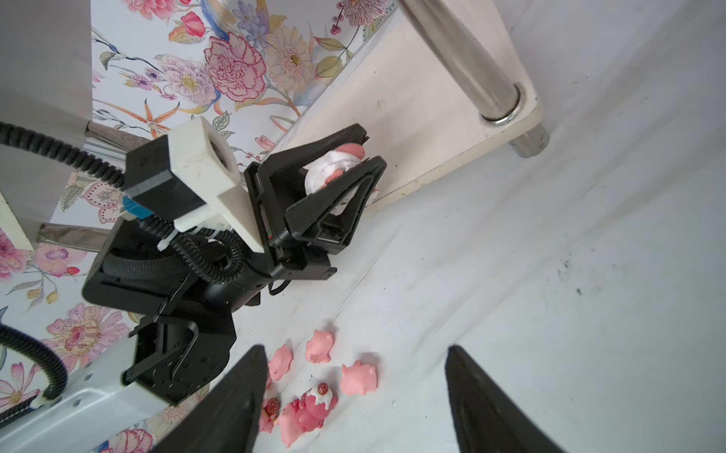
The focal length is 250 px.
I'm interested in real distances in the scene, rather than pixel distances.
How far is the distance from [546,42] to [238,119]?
0.68 metres

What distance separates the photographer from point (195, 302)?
0.21m

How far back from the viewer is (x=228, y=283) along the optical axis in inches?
8.29

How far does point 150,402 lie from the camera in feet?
0.70

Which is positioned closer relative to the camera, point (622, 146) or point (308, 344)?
point (622, 146)

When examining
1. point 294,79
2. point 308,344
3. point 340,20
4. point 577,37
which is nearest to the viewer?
point 577,37

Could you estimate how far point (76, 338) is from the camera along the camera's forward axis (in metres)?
0.60

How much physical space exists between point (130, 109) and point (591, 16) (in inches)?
34.73

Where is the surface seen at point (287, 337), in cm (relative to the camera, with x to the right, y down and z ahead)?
(-11.9, 20.7, 45.4)

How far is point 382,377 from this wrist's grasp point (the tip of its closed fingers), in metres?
0.23

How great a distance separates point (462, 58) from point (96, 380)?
337mm

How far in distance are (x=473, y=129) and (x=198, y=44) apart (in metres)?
0.58

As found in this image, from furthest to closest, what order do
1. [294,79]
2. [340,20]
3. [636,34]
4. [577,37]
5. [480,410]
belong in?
1. [294,79]
2. [340,20]
3. [577,37]
4. [636,34]
5. [480,410]

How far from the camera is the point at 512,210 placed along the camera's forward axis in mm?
223

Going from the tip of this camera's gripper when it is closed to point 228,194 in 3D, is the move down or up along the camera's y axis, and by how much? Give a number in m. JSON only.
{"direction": "up", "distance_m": 0.062}

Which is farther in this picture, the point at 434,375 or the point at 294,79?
the point at 294,79

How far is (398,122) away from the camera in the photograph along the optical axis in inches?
10.27

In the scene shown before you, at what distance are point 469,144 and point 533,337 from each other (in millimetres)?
147

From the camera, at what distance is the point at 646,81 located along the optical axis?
0.580ft

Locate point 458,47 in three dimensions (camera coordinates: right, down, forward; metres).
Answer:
(0.055, -0.082, 0.133)

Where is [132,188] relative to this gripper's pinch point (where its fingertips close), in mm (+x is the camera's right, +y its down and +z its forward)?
(-106, -62, 29)

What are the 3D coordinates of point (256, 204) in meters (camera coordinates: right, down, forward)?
(-0.074, -0.007, 0.195)

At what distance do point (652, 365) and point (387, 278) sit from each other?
0.692 ft

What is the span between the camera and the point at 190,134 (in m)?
0.13

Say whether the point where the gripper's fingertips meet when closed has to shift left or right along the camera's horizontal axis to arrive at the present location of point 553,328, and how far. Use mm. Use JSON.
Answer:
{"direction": "right", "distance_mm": 147}

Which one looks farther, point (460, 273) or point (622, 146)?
point (460, 273)

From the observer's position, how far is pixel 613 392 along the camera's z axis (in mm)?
158
